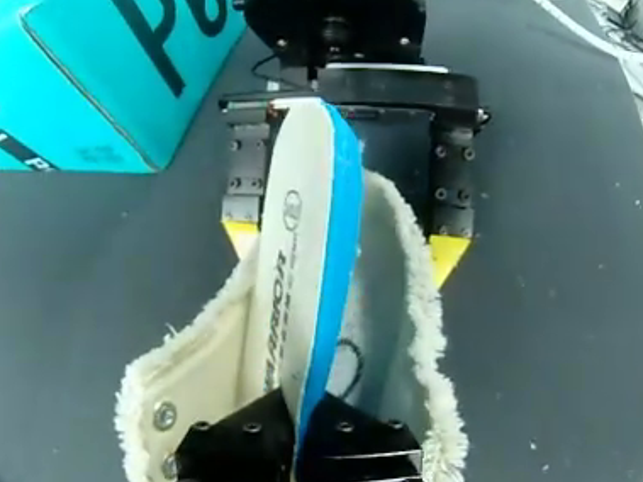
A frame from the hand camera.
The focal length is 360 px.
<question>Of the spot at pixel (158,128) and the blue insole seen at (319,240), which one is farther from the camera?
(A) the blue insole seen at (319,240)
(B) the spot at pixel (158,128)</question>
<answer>B</answer>
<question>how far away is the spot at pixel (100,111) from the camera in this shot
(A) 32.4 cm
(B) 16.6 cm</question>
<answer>B</answer>
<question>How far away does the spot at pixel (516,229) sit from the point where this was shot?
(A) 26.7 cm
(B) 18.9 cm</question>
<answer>B</answer>
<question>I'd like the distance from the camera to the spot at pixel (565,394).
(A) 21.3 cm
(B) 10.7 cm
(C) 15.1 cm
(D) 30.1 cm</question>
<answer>C</answer>
